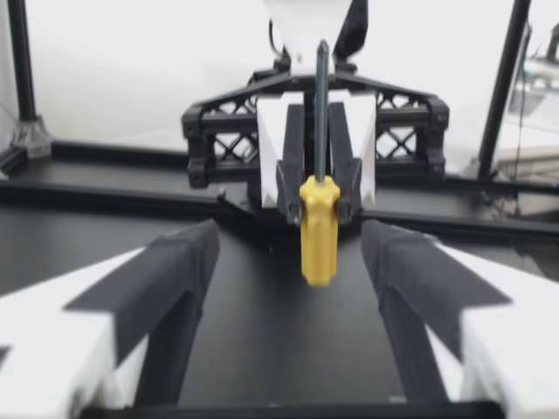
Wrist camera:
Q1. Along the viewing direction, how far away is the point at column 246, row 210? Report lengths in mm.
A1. 698mm

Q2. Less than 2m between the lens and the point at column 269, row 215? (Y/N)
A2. Y

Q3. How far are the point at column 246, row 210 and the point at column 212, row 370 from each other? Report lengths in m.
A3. 0.266m

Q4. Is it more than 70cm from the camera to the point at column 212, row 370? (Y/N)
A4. N

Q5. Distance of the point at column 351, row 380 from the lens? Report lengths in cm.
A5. 47.0cm

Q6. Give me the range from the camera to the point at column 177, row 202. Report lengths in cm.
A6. 72.9cm

